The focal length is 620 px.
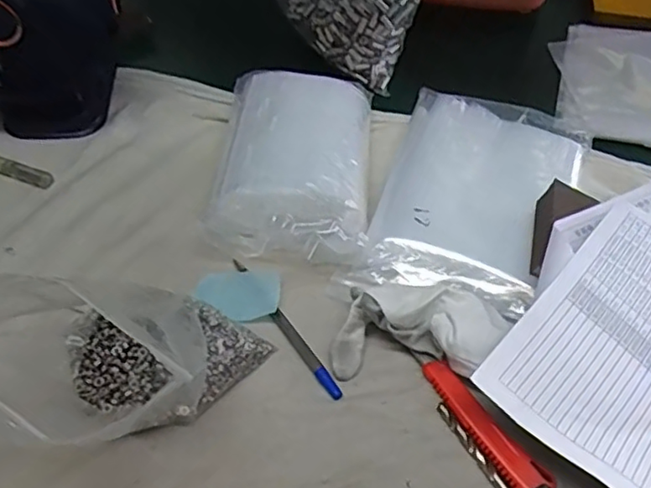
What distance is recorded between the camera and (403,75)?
2.285ft

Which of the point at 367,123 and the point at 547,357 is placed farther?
the point at 367,123

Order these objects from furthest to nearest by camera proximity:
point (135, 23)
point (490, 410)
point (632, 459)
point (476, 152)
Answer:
point (135, 23) → point (476, 152) → point (490, 410) → point (632, 459)

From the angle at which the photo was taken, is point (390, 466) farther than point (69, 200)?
No

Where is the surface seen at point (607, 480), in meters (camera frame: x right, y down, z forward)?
(0.163, 0.137, 0.337)

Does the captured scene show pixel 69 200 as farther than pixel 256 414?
Yes

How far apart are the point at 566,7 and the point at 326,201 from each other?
486 mm

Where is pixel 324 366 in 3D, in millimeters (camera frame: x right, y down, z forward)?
(0, 83, 418)

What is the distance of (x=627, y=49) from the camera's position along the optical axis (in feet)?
2.18

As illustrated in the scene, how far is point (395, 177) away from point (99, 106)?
10.98 inches

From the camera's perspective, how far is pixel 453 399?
1.311 feet

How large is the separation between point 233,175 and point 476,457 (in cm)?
27.7

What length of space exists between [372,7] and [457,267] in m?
0.30

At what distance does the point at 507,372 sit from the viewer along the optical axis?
0.36 metres

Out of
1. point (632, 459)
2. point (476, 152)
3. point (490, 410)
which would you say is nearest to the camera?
point (632, 459)

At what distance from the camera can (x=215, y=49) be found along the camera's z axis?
4.157ft

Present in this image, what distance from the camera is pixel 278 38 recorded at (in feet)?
4.55

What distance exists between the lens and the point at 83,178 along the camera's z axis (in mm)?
553

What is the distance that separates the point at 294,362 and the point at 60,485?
0.15m

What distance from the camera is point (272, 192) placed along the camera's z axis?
47.2cm

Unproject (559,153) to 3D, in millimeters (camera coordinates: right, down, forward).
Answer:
(211, -81, 548)

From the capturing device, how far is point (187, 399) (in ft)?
1.25

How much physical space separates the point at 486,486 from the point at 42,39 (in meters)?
0.49
